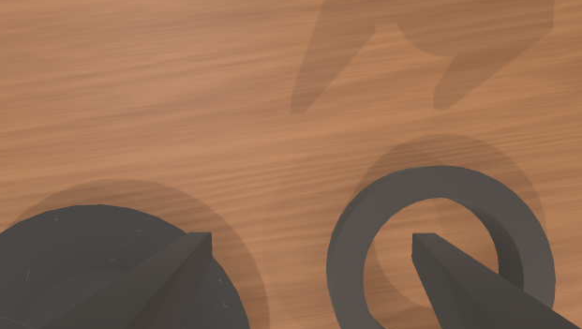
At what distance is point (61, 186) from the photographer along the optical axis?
0.719 ft

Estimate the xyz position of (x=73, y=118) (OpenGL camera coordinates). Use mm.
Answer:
(-112, 24, -220)

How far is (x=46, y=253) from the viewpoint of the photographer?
8.14 inches

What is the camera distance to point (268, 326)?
217 mm

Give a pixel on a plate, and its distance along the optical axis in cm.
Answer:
[64, 276], 21.3 cm

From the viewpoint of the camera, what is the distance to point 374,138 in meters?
0.220

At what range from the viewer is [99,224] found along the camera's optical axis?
0.669ft

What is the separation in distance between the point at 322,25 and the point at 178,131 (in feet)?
0.311

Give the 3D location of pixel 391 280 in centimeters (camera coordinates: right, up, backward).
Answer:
(5.2, -6.0, -21.7)

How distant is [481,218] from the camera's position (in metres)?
0.215

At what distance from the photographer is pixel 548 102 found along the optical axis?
0.220 meters

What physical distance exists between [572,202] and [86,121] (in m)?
0.259

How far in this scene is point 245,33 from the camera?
0.727ft

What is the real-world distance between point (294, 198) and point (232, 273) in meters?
0.050
